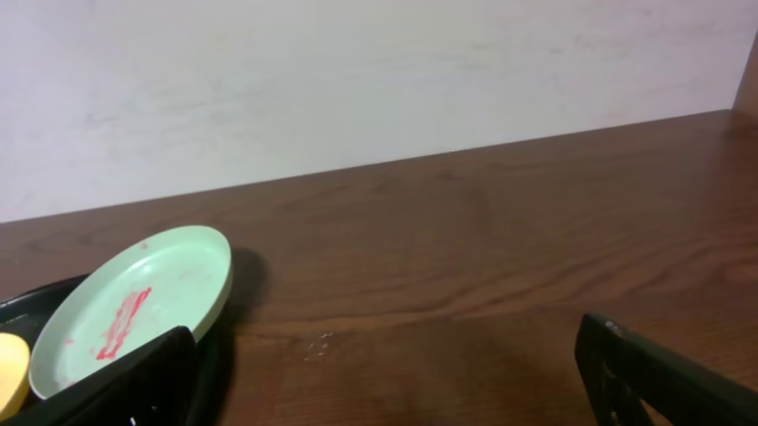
1. tool tip to the mint-blue plate near x=132, y=308, distance please
A. 36.1 cm
B. 75.6 cm
A.
